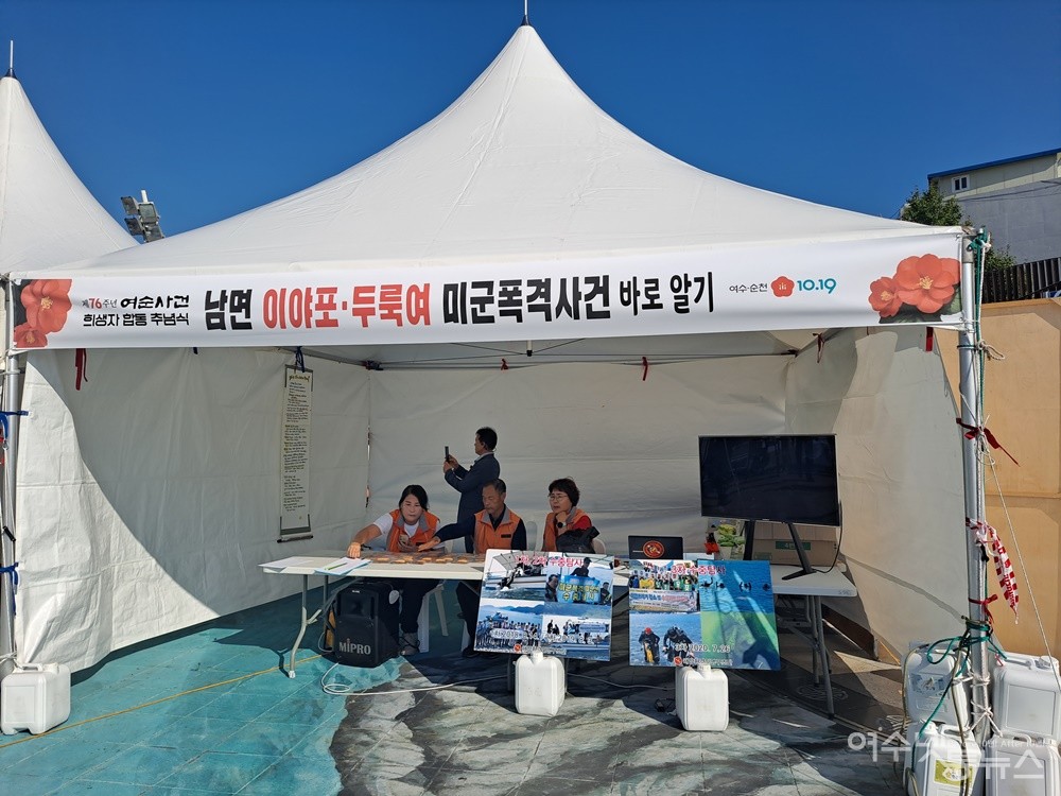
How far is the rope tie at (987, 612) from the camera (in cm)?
319.0
